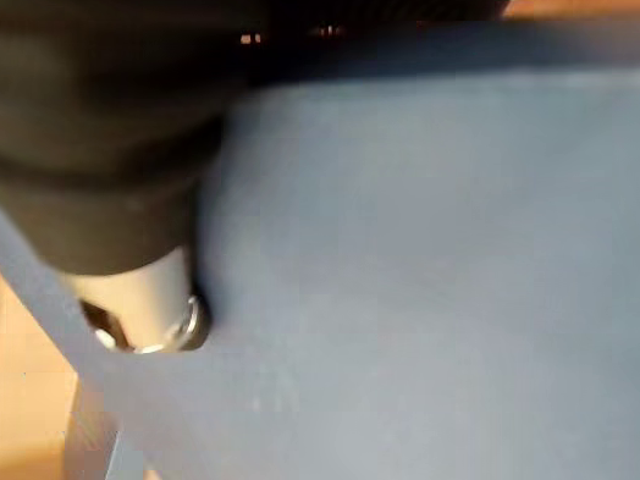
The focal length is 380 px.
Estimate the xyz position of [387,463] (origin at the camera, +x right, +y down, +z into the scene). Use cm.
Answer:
(1.5, 4.9, 8.5)

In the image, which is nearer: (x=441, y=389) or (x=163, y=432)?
(x=441, y=389)

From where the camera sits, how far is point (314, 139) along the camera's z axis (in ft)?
0.199

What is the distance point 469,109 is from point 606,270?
0.025 m

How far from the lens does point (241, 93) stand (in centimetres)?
6.4

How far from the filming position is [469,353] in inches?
2.46

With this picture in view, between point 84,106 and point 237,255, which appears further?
point 237,255

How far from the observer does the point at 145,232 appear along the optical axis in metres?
0.070

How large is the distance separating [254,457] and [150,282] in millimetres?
74

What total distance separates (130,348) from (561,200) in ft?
0.293

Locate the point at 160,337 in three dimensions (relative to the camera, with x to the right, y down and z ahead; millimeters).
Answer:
(-38, 23, 88)

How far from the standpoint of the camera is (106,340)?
0.087 metres

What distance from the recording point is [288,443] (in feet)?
0.340

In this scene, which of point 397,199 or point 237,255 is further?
point 237,255

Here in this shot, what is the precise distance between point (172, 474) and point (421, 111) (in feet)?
0.604

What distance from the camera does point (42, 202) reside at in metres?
0.059

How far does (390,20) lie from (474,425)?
8.5 centimetres

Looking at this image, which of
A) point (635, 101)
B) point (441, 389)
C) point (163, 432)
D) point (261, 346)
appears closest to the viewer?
point (635, 101)

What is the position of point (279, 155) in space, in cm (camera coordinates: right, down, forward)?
(-0.7, -1.4, 6.5)

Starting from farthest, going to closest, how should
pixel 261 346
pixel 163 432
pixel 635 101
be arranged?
pixel 163 432, pixel 261 346, pixel 635 101

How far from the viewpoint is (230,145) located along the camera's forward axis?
70 millimetres

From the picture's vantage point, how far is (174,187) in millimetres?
65
